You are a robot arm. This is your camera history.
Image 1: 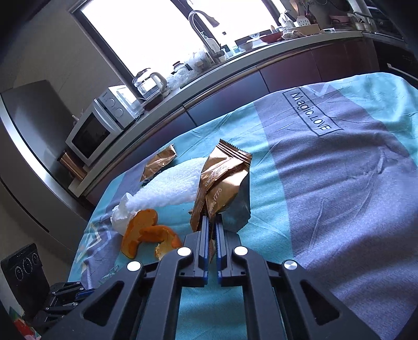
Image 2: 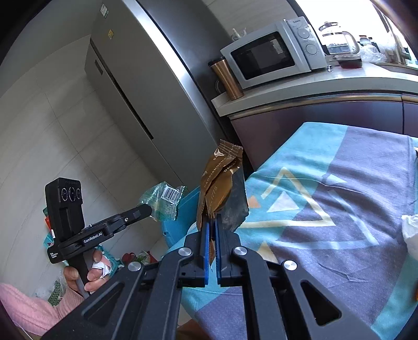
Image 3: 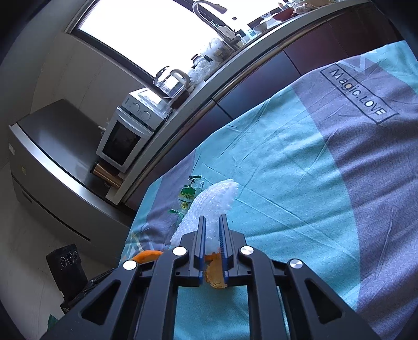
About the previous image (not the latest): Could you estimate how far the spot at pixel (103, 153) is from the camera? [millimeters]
1133 mm

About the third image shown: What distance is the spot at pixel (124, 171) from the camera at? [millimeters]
909 mm

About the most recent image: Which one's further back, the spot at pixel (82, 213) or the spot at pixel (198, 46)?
the spot at pixel (198, 46)

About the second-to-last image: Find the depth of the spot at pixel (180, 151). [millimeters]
887 mm

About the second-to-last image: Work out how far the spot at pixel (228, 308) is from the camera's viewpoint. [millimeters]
140 mm

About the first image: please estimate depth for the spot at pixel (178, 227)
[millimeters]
190 mm

